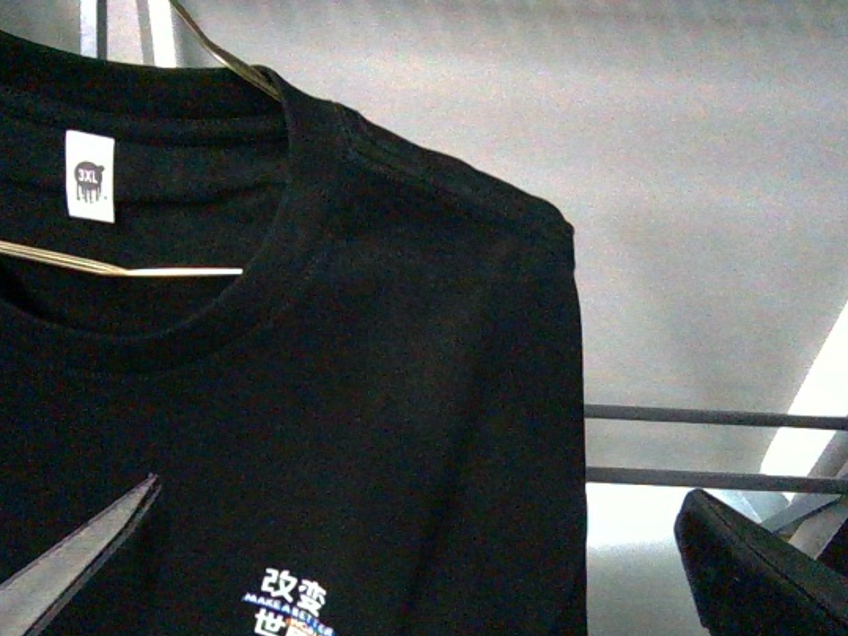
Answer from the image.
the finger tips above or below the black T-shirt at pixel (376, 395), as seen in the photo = below
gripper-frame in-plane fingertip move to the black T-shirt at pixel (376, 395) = left 0.1 inches; down 2.7 inches
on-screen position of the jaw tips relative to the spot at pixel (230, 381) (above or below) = below
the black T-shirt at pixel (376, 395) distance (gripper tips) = 6.4 inches
